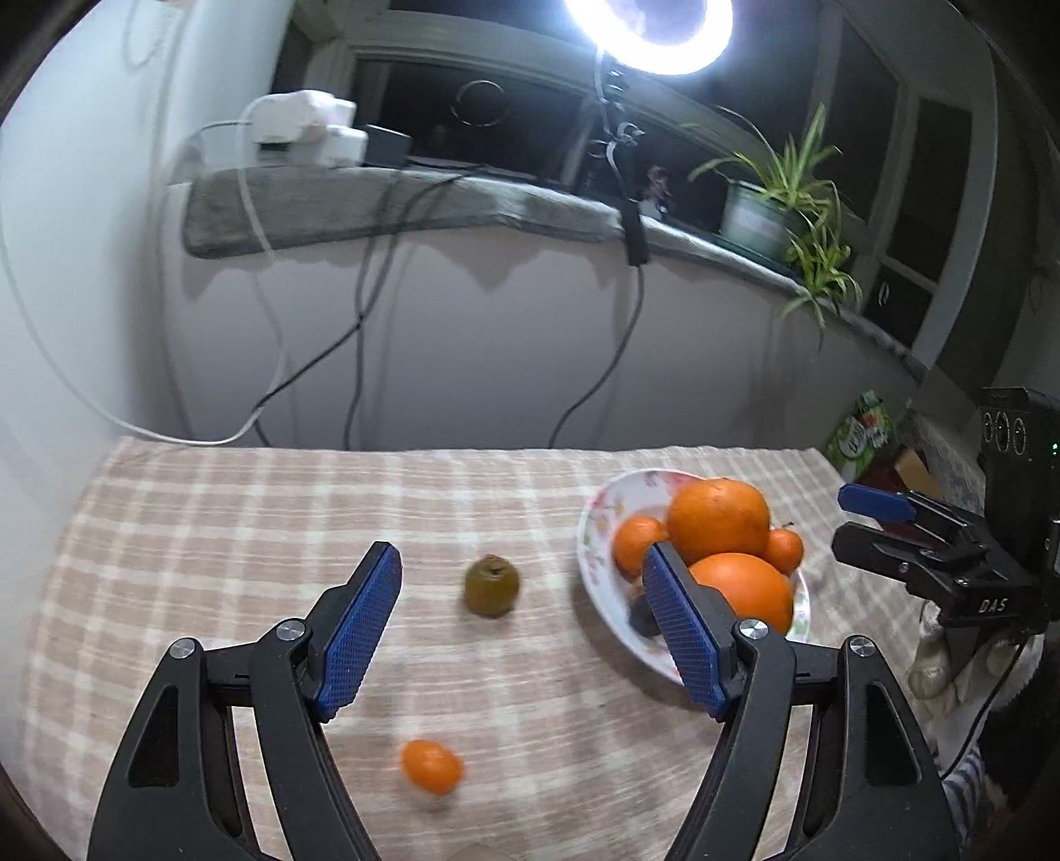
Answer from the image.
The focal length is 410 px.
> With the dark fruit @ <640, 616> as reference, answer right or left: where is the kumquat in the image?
left
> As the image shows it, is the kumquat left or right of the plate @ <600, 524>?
left
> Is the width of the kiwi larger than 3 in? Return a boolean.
false
